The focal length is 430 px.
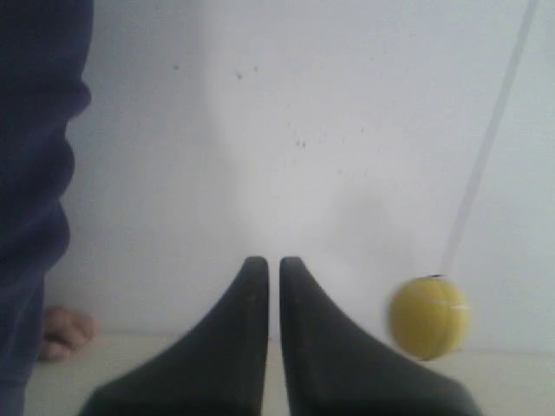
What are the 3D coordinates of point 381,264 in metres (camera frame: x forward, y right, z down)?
(0.691, 0.170, 0.123)

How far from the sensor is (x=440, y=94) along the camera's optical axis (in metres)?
0.633

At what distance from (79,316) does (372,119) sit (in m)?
0.513

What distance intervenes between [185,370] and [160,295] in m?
0.683

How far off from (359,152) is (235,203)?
0.210 m

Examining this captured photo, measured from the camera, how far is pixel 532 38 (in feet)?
2.004

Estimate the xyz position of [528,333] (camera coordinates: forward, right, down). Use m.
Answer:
(0.716, 0.419, 0.240)

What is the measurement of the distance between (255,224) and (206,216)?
0.079 metres

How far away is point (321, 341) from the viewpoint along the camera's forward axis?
70 mm

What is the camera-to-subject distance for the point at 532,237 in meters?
0.683

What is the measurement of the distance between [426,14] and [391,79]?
0.317ft

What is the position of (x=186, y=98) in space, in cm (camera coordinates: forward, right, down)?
(64.1, -13.5, -13.6)

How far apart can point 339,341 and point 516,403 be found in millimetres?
642

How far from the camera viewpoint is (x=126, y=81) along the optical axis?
637mm

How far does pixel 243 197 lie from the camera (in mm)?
675

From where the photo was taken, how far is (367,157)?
65.8cm

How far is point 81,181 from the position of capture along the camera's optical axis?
67.0 cm

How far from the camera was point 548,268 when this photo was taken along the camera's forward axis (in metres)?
0.693
